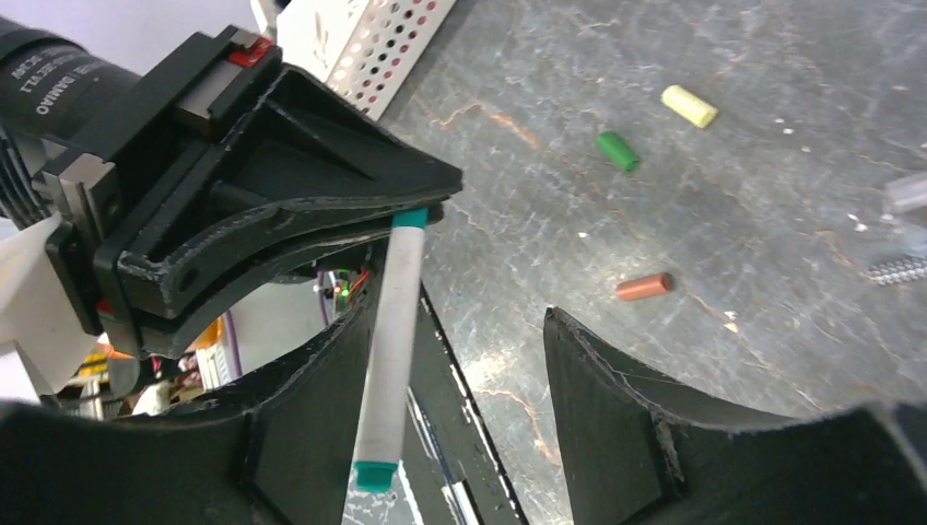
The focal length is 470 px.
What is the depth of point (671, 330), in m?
0.29
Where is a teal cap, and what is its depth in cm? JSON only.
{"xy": [375, 470], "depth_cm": 12.9}
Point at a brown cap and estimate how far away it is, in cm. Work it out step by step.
Position in the image: (655, 284)
Edges: (617, 294), (671, 281)
Span in the image = √((671 − 617)² + (294 − 281)²) = 56 px
True span ≈ 3.4 cm
Distance from the camera = focal length × true span / span in the image = 470 × 3.4 / 56 = 28.5 cm
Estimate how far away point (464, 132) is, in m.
0.41
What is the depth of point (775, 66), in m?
0.26
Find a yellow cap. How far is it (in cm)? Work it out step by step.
Position in the image: (680, 101)
Edges: (665, 89), (711, 120)
Span in the image = √((711 − 665)² + (120 − 89)²) = 55 px
True span ≈ 3.3 cm
Distance from the camera = focal length × true span / span in the image = 470 × 3.3 / 55 = 28.2 cm
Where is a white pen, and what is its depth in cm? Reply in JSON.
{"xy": [380, 429], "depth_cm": 13.4}
